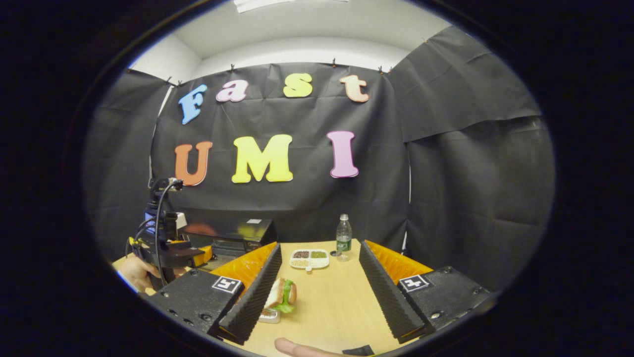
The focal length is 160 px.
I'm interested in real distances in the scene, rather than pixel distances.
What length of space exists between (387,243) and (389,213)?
0.788ft

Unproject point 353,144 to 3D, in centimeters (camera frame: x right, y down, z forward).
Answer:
(21.0, -24.9, 92.3)

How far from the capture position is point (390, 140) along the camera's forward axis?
0.952 metres

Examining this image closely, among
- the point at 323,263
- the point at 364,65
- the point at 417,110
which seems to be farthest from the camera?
the point at 364,65

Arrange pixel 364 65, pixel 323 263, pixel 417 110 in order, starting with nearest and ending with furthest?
pixel 323 263 < pixel 417 110 < pixel 364 65

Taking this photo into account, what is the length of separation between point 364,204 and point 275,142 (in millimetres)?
670

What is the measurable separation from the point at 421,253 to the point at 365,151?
82.0cm

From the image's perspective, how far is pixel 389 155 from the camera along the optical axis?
0.946m

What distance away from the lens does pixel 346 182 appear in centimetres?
91.2

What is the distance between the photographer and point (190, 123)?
78.1 cm

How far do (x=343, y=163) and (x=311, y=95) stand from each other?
57.8 cm

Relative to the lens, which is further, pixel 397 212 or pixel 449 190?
pixel 397 212

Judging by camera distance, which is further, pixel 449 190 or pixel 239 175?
pixel 239 175

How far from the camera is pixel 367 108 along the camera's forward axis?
0.945 metres

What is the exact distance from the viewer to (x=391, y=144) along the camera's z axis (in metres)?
0.951

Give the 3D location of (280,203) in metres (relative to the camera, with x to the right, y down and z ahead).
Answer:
(-0.210, 0.141, 0.868)

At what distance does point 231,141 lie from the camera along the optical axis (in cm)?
84.5

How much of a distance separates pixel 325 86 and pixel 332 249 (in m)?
1.160

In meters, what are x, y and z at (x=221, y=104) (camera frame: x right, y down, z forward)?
(-0.667, -0.597, 0.830)

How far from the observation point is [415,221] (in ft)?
2.808

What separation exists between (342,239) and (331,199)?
355 mm

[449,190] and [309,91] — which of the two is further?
[309,91]

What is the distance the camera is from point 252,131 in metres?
0.870
